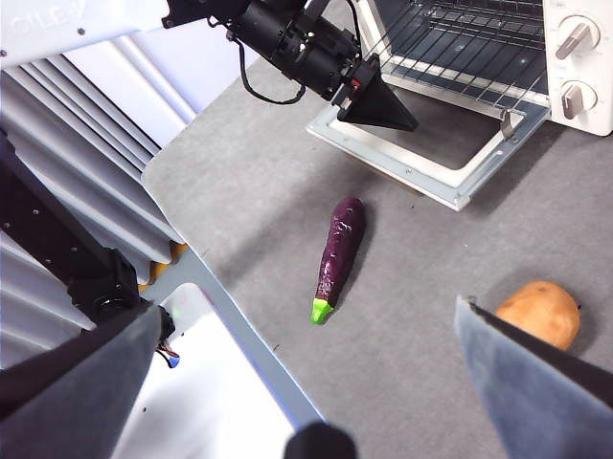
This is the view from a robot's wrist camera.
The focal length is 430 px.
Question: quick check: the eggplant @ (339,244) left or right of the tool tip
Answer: That's right.

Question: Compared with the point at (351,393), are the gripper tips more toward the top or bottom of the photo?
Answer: The gripper tips are nearer the top of the photo than the point at (351,393).

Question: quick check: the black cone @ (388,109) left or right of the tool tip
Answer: That's right.

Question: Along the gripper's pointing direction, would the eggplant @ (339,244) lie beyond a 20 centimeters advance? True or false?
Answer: true

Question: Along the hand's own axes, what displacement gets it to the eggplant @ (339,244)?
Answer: The gripper should go 3.3 centimeters to the right, 14.0 centimeters down and 37.5 centimeters forward.

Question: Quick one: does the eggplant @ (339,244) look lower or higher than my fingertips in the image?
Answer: The eggplant @ (339,244) is higher in the image.

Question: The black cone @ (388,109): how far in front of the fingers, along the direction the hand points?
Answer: Around 36.7 centimeters to go.

